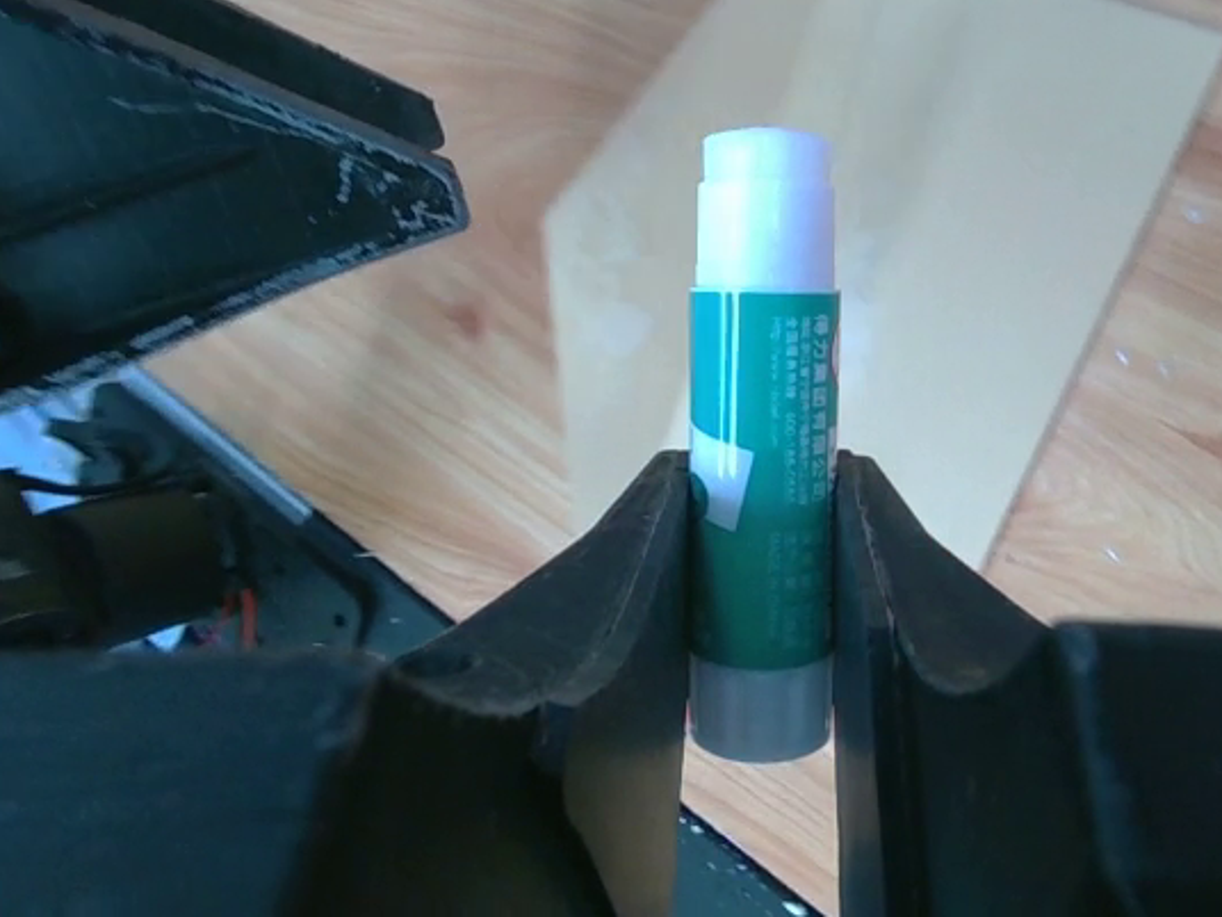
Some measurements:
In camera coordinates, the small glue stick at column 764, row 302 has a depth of 0.119 m.
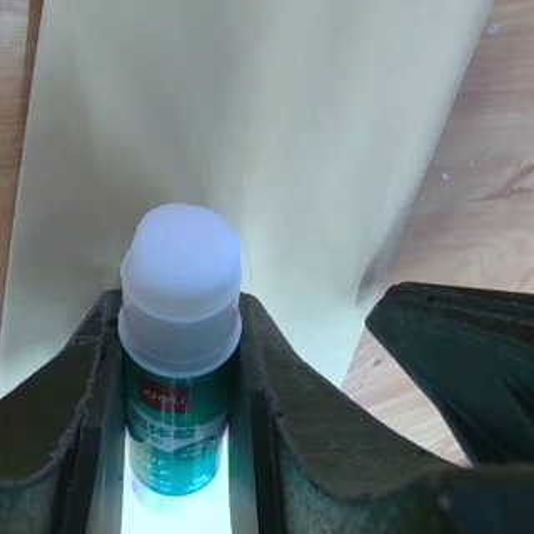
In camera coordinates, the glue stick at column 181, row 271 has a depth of 0.098 m.
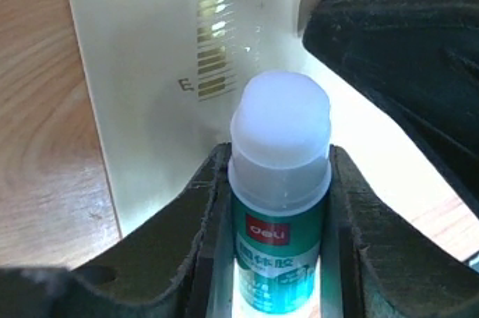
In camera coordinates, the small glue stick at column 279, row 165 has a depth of 0.099 m.
